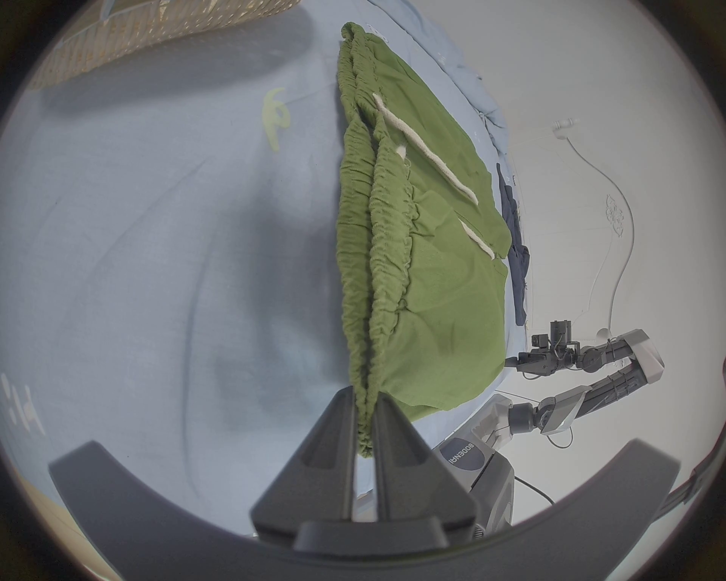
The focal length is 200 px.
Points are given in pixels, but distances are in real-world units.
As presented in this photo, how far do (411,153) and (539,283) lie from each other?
105.5 cm

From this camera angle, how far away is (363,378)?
0.282 ft

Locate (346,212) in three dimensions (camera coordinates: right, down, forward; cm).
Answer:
(-0.9, -4.0, 9.7)

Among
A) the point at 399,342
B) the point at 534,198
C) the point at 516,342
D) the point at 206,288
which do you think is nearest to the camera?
the point at 206,288

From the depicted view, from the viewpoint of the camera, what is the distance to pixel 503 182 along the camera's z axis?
1.935ft

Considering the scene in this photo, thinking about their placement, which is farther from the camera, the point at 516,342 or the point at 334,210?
the point at 516,342

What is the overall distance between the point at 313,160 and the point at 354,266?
0.257 feet

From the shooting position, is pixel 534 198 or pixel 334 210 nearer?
pixel 334 210

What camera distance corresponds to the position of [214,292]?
76 mm

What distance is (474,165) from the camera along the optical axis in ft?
0.833

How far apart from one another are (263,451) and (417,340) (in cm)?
11.0

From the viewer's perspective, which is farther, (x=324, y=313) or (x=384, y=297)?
(x=324, y=313)

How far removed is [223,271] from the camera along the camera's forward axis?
0.079 metres

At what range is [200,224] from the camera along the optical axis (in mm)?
71

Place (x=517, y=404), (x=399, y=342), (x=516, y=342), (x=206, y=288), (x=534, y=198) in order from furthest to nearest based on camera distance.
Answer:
(x=534, y=198)
(x=516, y=342)
(x=517, y=404)
(x=399, y=342)
(x=206, y=288)

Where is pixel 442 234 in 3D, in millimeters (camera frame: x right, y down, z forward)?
(52, -38, 124)

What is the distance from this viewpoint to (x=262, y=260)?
0.091 metres

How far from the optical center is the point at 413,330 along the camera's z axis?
110 millimetres

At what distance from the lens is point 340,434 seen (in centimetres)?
6.0

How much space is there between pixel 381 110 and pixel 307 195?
0.291 ft

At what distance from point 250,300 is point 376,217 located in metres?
0.074

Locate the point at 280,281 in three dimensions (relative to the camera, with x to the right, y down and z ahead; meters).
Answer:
(-0.044, -0.005, 0.098)

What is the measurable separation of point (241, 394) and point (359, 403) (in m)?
0.059
